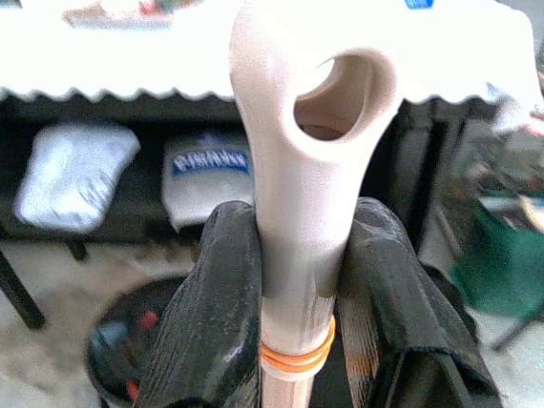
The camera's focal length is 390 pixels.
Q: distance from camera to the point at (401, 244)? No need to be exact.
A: Somewhere near 78mm.
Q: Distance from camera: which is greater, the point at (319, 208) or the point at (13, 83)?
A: The point at (13, 83) is deeper.
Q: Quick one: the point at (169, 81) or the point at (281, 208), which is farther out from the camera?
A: I think the point at (169, 81).
